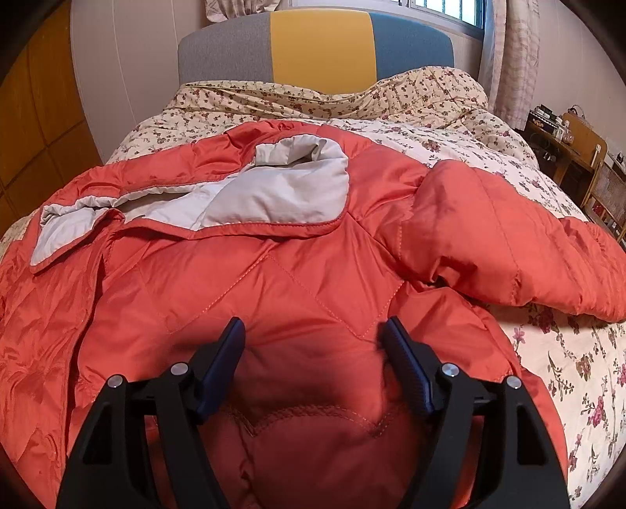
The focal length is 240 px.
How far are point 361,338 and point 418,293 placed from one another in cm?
4.2

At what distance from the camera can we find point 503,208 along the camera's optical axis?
0.427 feet

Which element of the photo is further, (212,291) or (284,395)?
(212,291)

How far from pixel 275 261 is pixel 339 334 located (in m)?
0.056

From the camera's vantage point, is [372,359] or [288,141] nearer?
[372,359]

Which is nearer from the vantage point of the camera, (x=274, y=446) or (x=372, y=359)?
(x=274, y=446)

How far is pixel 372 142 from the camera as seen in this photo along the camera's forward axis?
9.26 inches

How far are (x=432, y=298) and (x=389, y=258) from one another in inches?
1.40

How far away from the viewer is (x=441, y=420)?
4.8 cm

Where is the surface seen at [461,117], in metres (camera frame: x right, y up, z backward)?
(0.583, 0.570, -0.690)

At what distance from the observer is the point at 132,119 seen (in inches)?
37.94

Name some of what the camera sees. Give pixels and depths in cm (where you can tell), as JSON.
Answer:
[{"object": "yellow wardrobe", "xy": [35, 117]}, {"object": "orange padded jacket", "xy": [297, 274], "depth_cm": 13.4}, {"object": "floral bed cover", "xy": [567, 353]}]

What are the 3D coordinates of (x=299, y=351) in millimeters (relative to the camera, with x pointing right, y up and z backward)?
(-6, -41, -106)

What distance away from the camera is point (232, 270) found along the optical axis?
134mm

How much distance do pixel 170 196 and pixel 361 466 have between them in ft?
0.811

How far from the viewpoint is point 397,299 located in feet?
0.413

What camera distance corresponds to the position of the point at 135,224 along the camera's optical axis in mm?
144

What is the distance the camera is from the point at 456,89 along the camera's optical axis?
2.132 feet
